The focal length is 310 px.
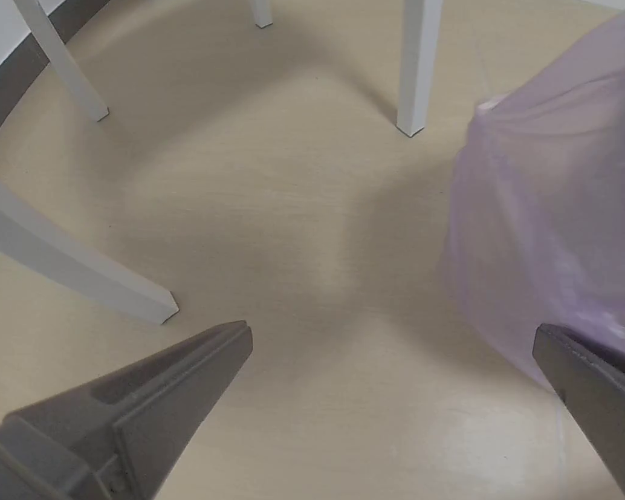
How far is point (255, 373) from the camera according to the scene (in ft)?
0.925

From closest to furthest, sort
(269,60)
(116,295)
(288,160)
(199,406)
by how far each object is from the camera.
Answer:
(199,406) < (116,295) < (288,160) < (269,60)

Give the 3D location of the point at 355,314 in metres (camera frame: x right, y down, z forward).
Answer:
(0.037, 0.058, 0.282)

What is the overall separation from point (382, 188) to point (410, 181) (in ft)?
0.102

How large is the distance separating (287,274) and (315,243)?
4.1cm

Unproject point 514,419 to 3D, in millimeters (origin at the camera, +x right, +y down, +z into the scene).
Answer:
(157, 152, 220)

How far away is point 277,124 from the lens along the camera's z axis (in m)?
0.384

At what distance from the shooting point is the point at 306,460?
246 mm

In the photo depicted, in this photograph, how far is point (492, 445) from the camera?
0.713 ft

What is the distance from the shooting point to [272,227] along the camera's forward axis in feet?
1.083

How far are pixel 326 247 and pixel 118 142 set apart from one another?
1.187 ft

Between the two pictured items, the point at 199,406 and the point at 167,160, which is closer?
the point at 199,406

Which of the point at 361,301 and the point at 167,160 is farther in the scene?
the point at 167,160

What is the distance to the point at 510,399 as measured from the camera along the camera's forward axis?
227mm

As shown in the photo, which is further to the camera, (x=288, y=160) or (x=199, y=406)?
(x=288, y=160)

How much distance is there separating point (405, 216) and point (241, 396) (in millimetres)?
227

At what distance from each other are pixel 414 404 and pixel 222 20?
0.696 meters

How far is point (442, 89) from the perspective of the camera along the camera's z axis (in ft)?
1.193

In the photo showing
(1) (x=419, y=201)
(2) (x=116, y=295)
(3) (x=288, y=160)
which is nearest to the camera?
(2) (x=116, y=295)

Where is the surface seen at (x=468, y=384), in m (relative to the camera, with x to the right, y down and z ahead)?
(0.124, 0.120, 0.240)

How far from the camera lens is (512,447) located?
0.212m

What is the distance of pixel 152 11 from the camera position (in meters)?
0.606

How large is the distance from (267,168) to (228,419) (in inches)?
10.13
